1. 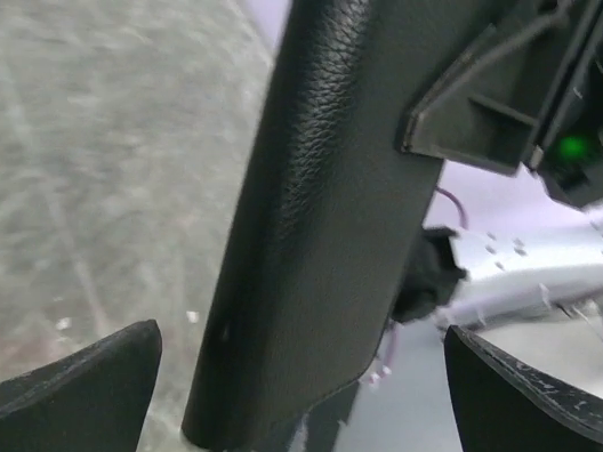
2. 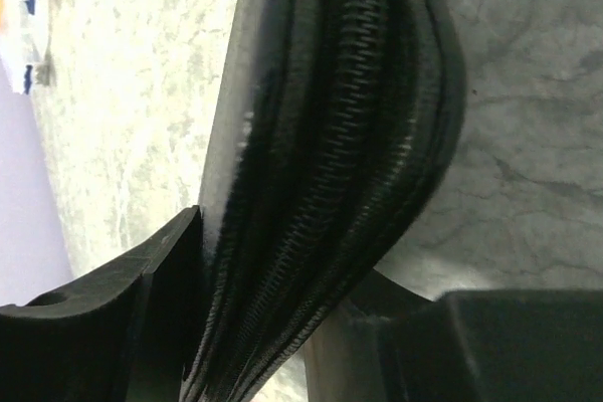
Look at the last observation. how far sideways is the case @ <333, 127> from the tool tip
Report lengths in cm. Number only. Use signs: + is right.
1.9
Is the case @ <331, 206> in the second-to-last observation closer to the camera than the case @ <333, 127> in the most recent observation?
nope
